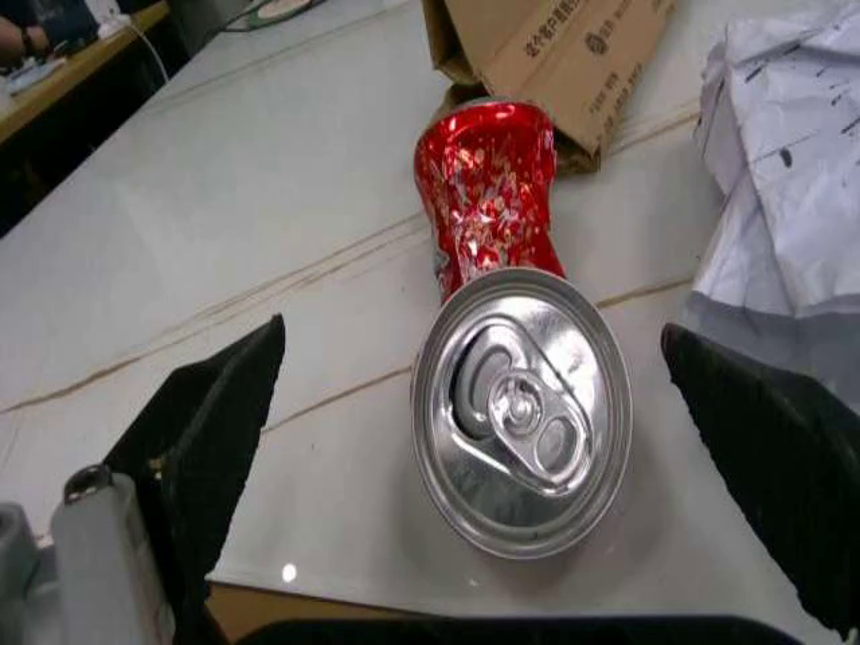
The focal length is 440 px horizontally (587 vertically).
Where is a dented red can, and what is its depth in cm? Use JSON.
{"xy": [485, 160], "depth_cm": 15.8}
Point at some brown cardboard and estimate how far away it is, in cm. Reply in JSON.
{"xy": [569, 57], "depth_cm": 21.6}
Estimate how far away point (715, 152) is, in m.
0.141
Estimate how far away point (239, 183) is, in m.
0.318
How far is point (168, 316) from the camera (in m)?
0.243
